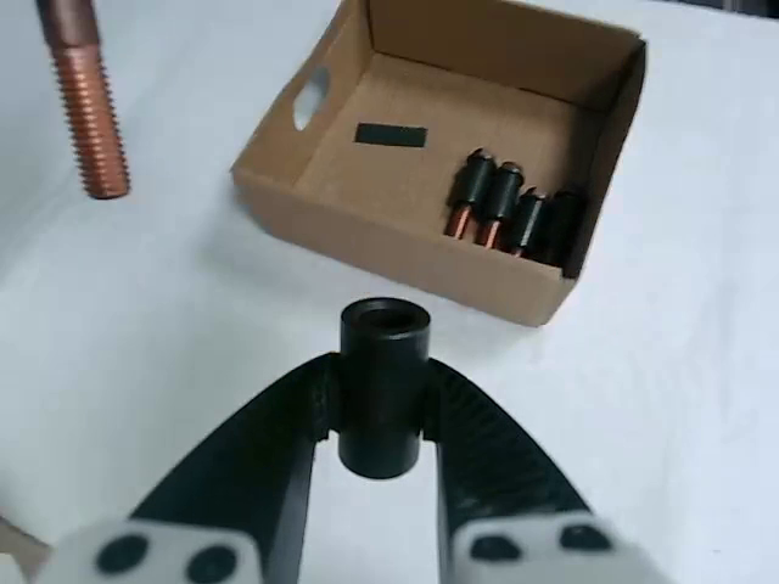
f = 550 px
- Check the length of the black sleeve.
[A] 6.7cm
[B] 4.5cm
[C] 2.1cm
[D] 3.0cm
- B
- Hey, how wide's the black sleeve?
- 2.2cm
